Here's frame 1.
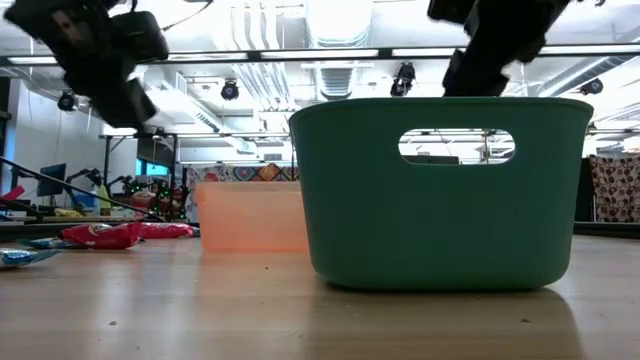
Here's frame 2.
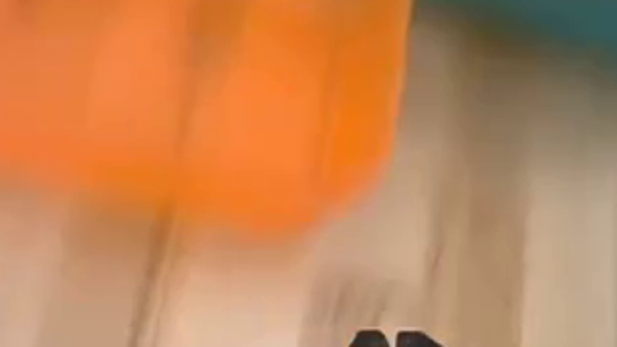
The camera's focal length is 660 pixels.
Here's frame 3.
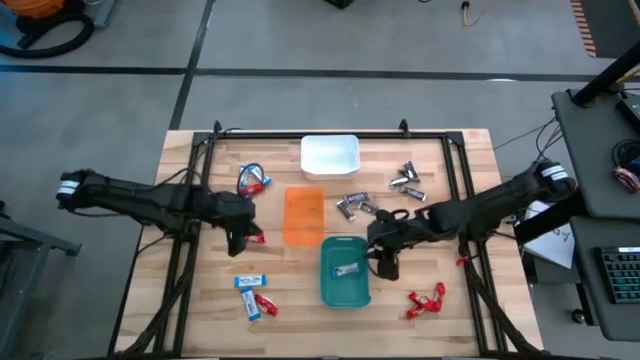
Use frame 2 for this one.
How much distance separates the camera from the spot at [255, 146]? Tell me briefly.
Measured from the camera, the spot at [255, 146] is 9.9 in away.
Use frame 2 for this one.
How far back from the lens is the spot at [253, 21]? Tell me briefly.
The camera is separated from the spot at [253, 21] by 10.8 in.
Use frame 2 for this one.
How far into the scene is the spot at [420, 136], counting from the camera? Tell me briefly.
The camera is separated from the spot at [420, 136] by 10.7 in.
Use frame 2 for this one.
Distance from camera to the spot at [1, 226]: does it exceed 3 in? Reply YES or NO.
YES
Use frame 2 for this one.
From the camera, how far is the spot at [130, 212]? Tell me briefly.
Relative to the camera, the spot at [130, 212] sits at a depth of 9.1 in.
